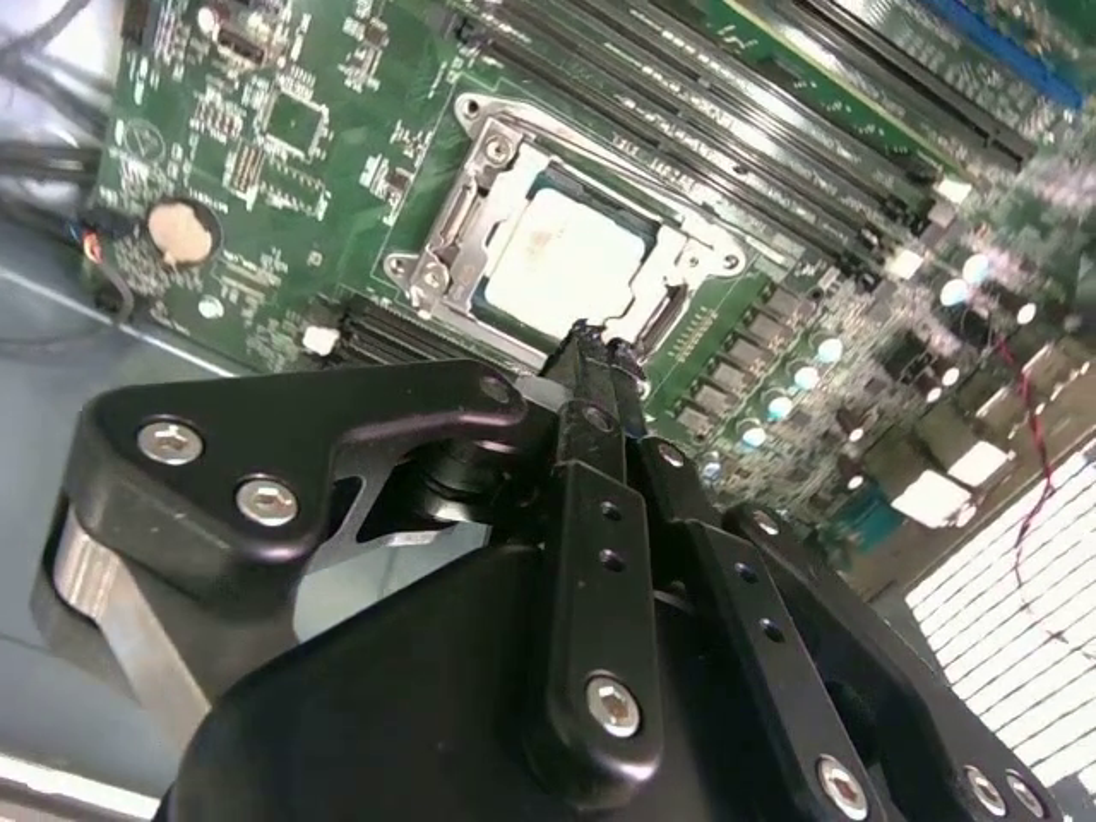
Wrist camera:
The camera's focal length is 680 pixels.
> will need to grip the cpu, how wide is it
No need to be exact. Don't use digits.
four centimetres
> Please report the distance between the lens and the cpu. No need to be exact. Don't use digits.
twenty-one centimetres
